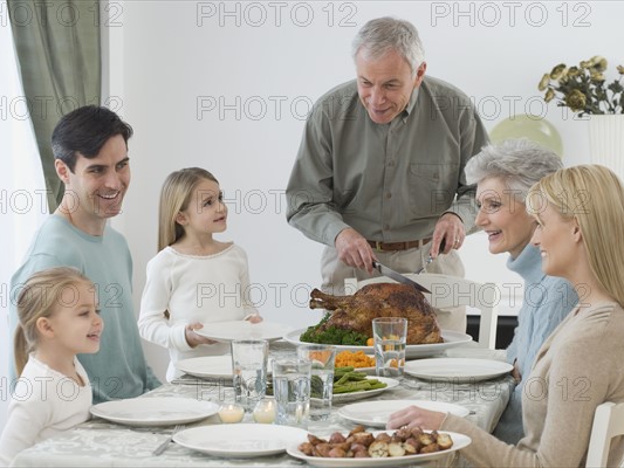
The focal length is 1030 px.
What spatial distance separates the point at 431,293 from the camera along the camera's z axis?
120 inches

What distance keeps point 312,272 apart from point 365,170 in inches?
64.4

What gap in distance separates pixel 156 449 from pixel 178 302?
145 cm

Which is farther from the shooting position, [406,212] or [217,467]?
[406,212]

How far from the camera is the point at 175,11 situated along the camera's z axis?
194 inches

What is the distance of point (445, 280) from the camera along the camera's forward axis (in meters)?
3.24

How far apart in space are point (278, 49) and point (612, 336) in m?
3.31

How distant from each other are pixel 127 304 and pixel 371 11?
260cm

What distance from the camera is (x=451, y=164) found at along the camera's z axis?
3371mm

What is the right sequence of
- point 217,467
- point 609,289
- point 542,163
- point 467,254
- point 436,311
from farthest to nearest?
point 467,254 > point 436,311 > point 542,163 > point 609,289 > point 217,467

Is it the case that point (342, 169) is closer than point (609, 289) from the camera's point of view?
No

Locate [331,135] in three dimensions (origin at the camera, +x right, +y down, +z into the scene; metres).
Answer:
(0.07, -0.32, 3.38)

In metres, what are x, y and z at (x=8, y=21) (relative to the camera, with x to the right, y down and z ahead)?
(-1.11, -0.78, 3.76)

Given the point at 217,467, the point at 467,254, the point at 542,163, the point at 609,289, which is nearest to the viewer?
the point at 217,467

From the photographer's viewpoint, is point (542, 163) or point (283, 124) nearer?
point (542, 163)

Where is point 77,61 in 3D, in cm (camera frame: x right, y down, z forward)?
(-99, -73, 436)

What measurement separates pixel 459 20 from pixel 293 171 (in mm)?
1704

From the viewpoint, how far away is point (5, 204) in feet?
12.2

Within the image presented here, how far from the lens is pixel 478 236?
4.54 meters

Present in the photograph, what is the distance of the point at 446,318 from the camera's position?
10.7ft

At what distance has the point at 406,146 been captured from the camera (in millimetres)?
3338

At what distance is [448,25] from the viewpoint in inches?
187

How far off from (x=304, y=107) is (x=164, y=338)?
2.21m
